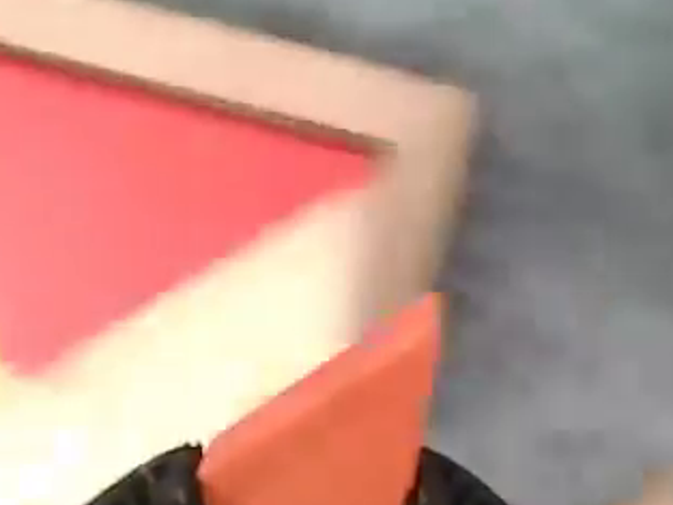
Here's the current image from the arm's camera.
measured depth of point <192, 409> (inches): 7
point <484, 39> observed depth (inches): 6
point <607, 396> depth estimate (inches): 7
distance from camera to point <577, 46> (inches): 6
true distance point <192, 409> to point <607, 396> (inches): 3
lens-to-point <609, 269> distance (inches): 6
